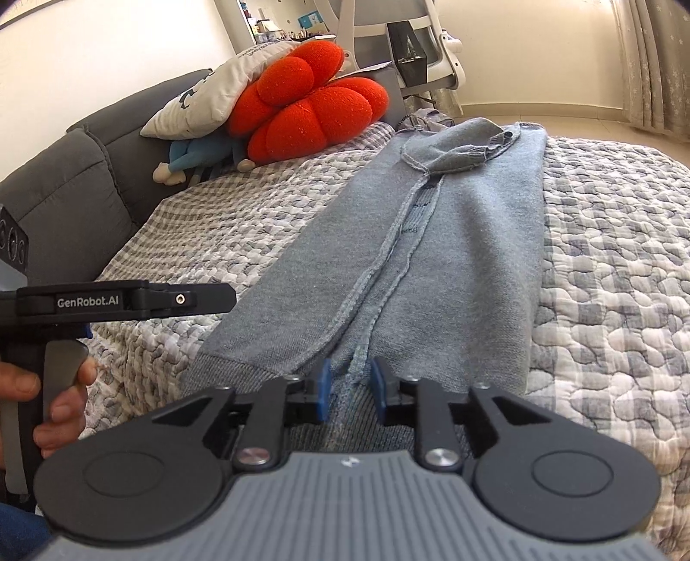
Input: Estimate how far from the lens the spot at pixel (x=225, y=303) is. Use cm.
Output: 19 cm
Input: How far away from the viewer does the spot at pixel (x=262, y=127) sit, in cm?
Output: 65 cm
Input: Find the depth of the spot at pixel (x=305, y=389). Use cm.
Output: 10 cm
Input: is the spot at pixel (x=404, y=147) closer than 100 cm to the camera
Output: Yes
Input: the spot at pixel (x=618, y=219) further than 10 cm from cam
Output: Yes
